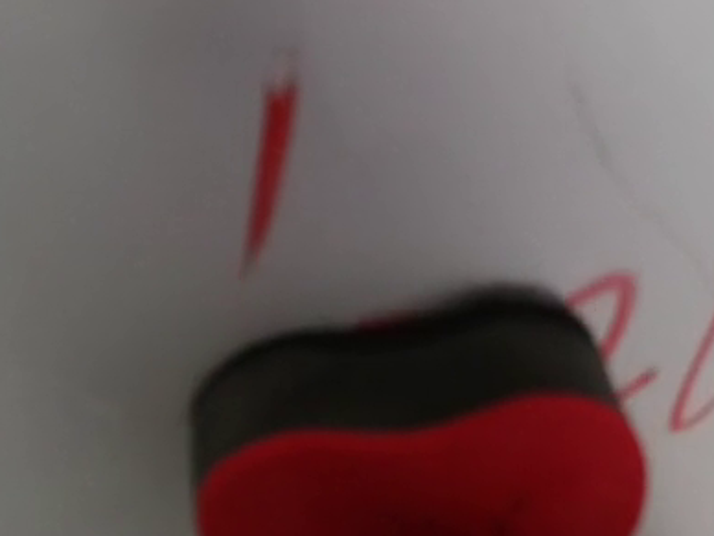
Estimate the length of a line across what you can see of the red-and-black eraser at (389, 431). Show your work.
Actual size ≈ 3.7 cm
Endpoints: (194, 431), (632, 431)
Apparent size = 632 - 194 = 438 px
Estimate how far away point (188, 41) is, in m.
0.065
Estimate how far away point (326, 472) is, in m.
0.069
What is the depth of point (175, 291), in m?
0.077
